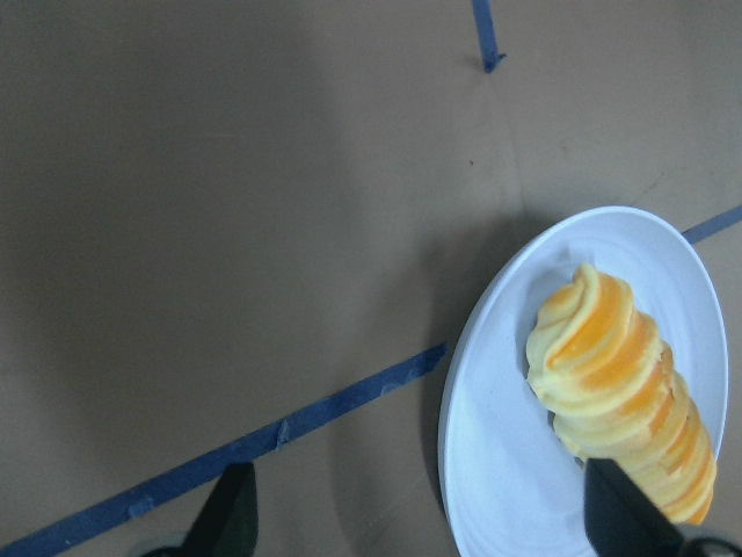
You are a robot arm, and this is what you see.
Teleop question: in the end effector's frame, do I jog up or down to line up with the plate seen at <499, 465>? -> Shift down.
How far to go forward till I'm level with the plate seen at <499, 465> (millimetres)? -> The plate seen at <499, 465>: 88 millimetres.
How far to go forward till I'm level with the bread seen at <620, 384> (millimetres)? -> The bread seen at <620, 384>: 68 millimetres.
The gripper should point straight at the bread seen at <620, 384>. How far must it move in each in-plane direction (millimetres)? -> About 91 millimetres right and 6 millimetres up.
